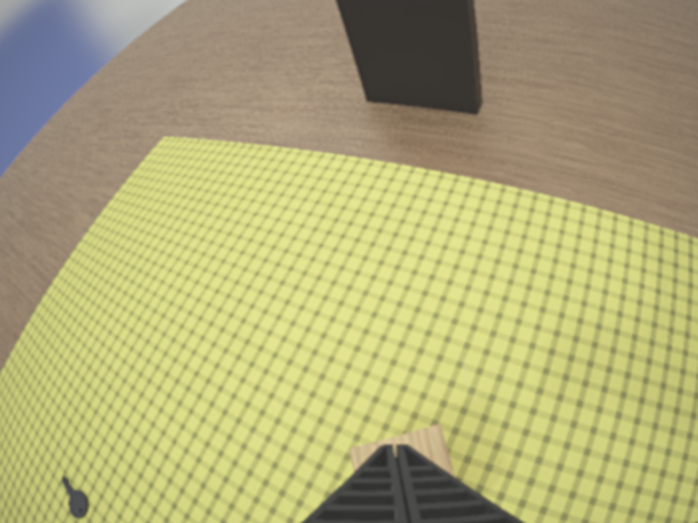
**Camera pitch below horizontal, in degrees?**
53°.

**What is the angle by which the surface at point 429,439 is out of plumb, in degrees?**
90°.

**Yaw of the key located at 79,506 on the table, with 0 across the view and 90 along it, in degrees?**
18°.

